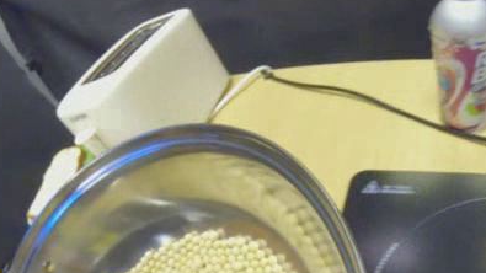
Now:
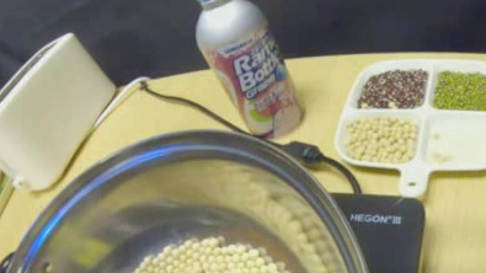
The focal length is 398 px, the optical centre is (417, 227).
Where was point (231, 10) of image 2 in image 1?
[481, 5]
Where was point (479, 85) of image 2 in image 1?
out of view
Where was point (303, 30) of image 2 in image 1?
hidden
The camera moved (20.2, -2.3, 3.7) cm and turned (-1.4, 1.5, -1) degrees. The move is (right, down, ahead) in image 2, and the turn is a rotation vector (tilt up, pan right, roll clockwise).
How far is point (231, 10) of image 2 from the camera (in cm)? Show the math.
In image 1: (481, 5)
Lens distortion: too large to triangulate
Depth ≈ 25.3 cm
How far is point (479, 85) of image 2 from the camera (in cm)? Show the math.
In image 1: out of view, so can't triangulate
Depth ≈ 37.7 cm
